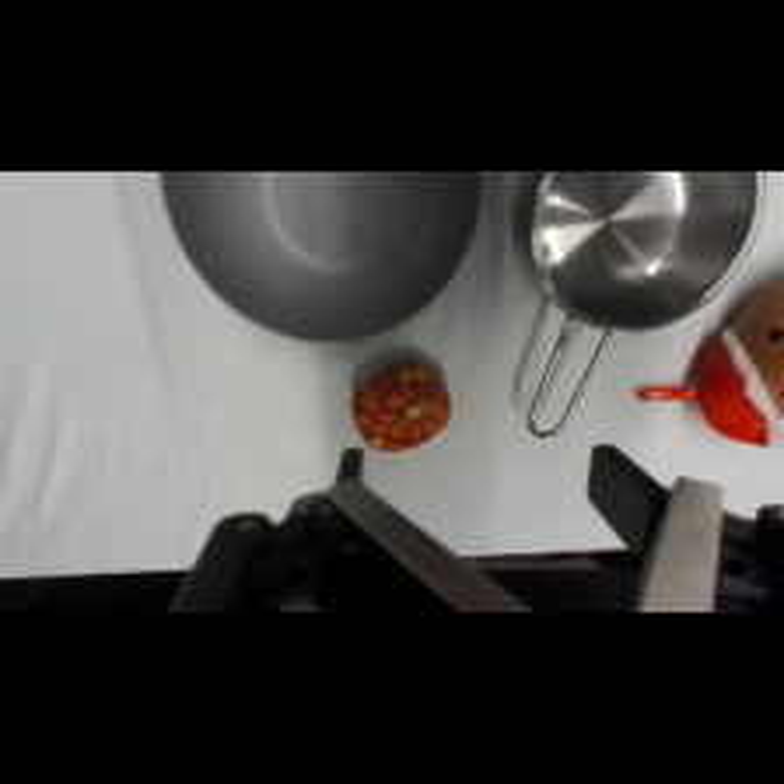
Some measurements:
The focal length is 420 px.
Please report the distance between the lens and the handle. I need it in cm.
Answer: 33.3 cm
Judging by the image, how wide do you think the red ball is, in cm?
Answer: 6.7 cm
please estimate depth for the red ball
I need it in cm.
Answer: 29.2 cm
Please estimate how far the red ball @ (400,404) lies from the handle @ (565,372). I need it in cm.
Answer: 13.8 cm
